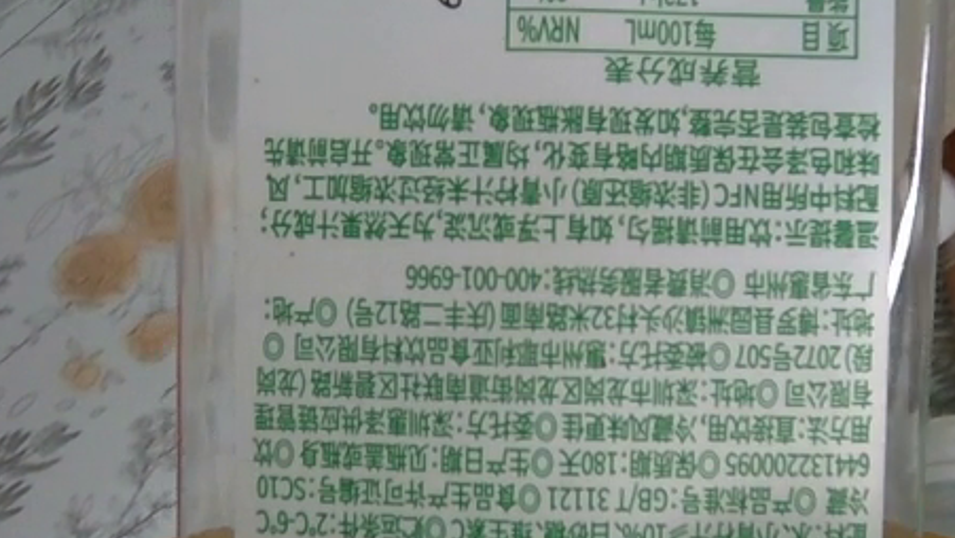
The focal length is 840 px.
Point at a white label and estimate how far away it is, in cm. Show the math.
Position in the image: (566, 70)
Edge pixels: (240, 243), (888, 253)
Size in the image = sqrt((888 - 240)^2 + (253 - 243)^2) = 648 px
True size ≈ 5.1 cm
Distance = focal length * true size / size in the image = 840 * 5.1 / 648 = 6.6 cm
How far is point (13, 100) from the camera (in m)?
0.347
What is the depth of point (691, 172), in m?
0.065
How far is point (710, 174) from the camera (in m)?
0.065
